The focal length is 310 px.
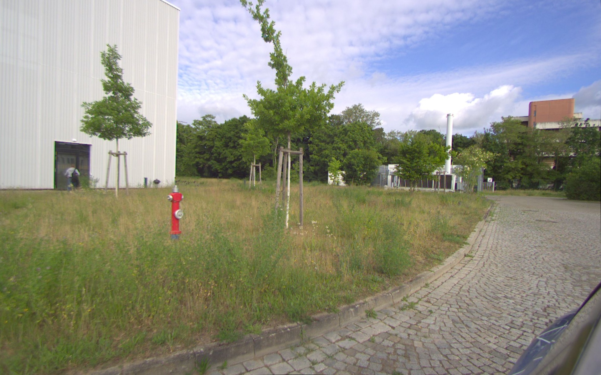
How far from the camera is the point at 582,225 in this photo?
11465 mm

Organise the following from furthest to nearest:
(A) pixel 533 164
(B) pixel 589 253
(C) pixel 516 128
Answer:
(C) pixel 516 128, (A) pixel 533 164, (B) pixel 589 253

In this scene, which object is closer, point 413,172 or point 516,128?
point 413,172

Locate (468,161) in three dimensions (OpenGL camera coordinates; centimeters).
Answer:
(1366, 173, -2468)

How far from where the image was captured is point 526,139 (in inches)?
2391

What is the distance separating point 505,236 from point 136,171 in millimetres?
22936

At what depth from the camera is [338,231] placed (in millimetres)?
7333

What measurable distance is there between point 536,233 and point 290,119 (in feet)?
27.1

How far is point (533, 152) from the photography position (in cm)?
5745

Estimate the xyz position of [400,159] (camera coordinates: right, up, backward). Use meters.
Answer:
(7.71, 1.77, -23.15)

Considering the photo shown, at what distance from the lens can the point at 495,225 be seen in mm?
11057

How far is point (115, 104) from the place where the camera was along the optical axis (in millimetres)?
12829

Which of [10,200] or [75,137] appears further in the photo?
[75,137]

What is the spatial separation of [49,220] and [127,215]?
2.07 meters

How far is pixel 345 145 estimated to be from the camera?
59.2m

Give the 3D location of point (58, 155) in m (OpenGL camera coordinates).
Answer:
(-17.00, 1.96, -22.15)

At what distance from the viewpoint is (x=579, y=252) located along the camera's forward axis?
7.07m

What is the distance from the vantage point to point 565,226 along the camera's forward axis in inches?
435

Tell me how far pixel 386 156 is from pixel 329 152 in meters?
13.0

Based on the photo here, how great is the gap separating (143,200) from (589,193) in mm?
41643

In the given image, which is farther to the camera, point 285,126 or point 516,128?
point 516,128

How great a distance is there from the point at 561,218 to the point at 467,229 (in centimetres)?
865

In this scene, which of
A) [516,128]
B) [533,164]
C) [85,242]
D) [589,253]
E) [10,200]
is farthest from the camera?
[516,128]
